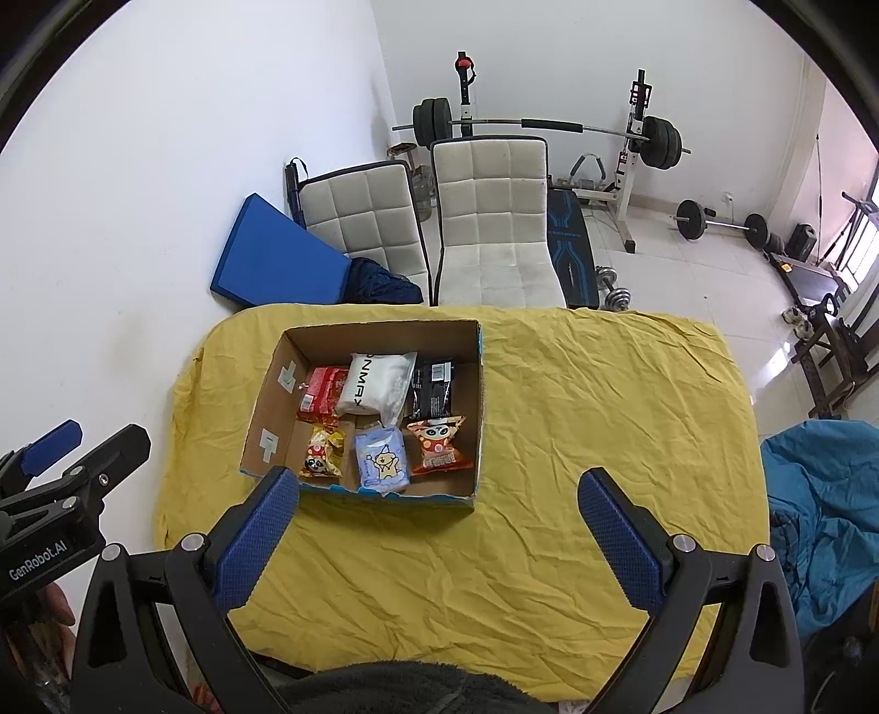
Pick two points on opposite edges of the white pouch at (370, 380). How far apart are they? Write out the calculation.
Actual size ≈ 10.3 cm
Opposite edges: (348, 374), (407, 391)
Apparent size = √((407 − 348)² + (391 − 374)²) = 61 px
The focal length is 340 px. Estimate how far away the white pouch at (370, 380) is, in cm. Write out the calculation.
Distance from the camera = focal length × actual size / apparent size = 340 × 10.3 / 61 = 57.4 cm
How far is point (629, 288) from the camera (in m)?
1.56
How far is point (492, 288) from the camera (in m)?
1.07
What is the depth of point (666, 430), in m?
0.43
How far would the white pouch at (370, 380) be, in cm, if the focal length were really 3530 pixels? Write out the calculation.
Distance from the camera = focal length × actual size / apparent size = 3530 × 10.3 / 61 = 596.0 cm
